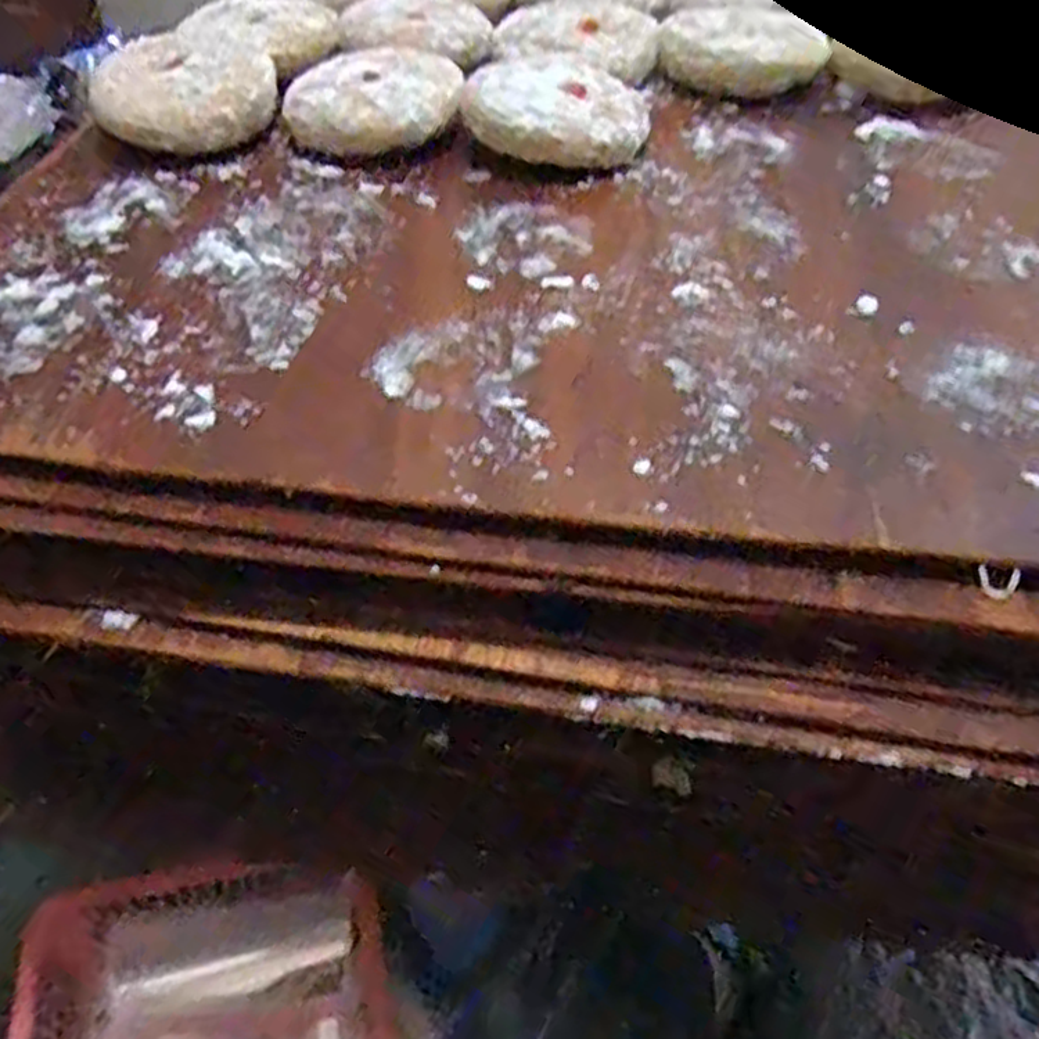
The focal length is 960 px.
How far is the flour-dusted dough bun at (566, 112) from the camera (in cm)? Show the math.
Opposite edges: (459, 99), (651, 125)
Actual span ~ 9.4 cm
Span in the image = sqrt((651 - 459)**2 + (125 - 99)**2) = 194 px
Depth = focal length * actual span / span in the image = 960 * 9.4 / 194 = 46.5 cm
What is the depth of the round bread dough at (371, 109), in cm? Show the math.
Opposite edges: (280, 116), (464, 78)
Actual span ~ 9.2 cm
Span in the image = sqrt((464 - 280)**2 + (116 - 78)**2) = 188 px
Depth = focal length * actual span / span in the image = 960 * 9.2 / 188 = 47.0 cm
